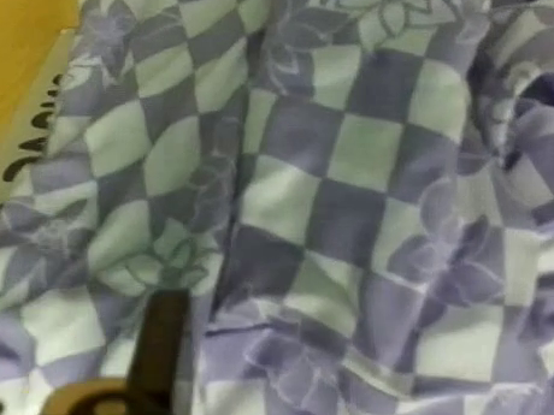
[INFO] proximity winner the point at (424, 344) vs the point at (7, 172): the point at (424, 344)
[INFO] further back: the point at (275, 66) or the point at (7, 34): the point at (7, 34)
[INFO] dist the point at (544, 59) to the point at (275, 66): 58 mm
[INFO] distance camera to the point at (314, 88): 186 mm
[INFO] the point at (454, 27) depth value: 185 mm
